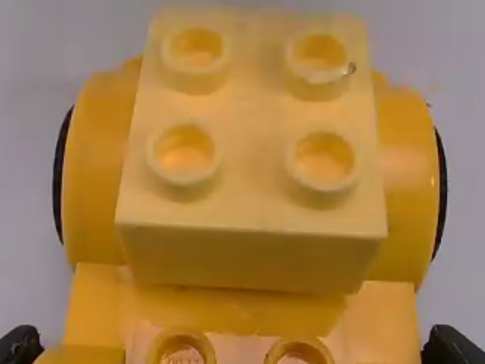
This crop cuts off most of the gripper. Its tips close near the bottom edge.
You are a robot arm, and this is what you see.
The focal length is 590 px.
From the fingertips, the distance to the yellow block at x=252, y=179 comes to 3.8 cm.
